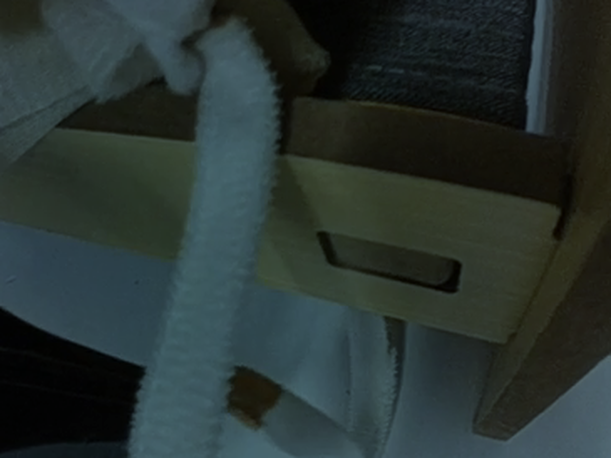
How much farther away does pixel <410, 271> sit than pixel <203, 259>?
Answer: roughly 2.0 cm
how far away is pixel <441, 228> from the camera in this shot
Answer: roughly 6.8 cm
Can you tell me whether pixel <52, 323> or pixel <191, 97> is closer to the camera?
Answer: pixel <191, 97>
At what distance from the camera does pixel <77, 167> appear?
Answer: roughly 8.5 cm
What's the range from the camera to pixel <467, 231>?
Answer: roughly 6.7 cm
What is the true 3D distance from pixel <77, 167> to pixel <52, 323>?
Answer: roughly 11.8 cm
